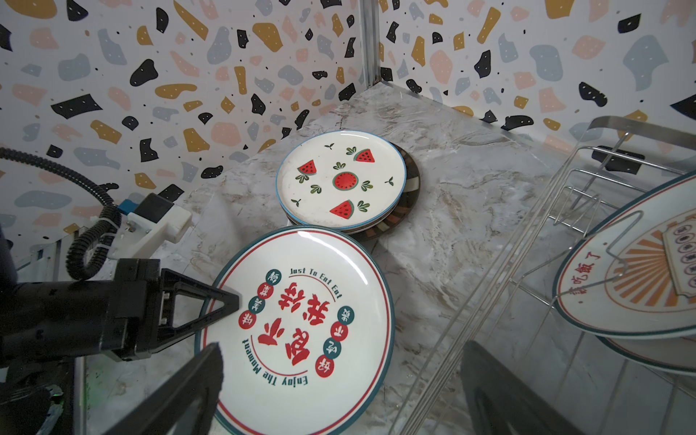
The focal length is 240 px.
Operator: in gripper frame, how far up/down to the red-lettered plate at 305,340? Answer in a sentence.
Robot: It's 6 inches down.
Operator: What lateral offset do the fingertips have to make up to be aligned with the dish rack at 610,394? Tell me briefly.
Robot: For the dish rack: 10 inches to the right.
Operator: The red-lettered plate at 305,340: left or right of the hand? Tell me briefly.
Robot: Hmm, left.
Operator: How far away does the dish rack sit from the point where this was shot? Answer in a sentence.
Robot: I'd estimate 9 inches.
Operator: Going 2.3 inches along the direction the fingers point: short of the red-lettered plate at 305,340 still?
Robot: Yes.
